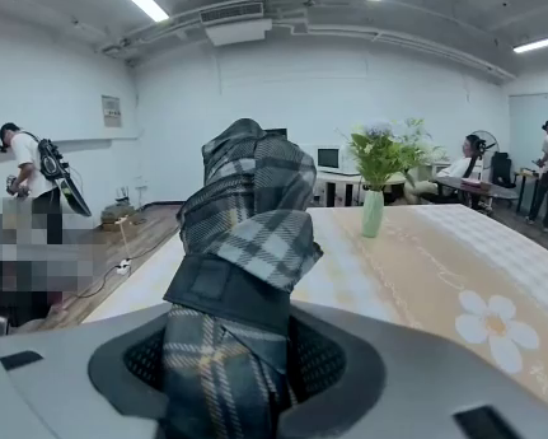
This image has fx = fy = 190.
measured distance the surface at column 351, row 176 to the surface at column 357, row 138 - 1.34 metres
range to the surface at column 146, row 76 - 2.85 metres
distance from camera to the surface at column 207, row 112 - 3.24 metres
nearer the camera, the surface at column 322, row 173 or the surface at column 211, row 134 - the surface at column 322, row 173
